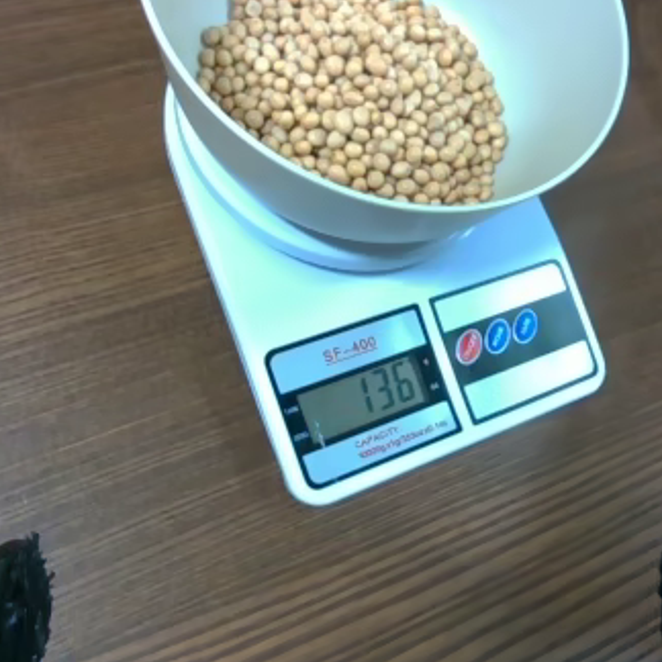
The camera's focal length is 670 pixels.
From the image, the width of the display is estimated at 2.0 centimetres.
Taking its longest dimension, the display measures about 4.9 centimetres.
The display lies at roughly 26.3 centimetres from the camera.
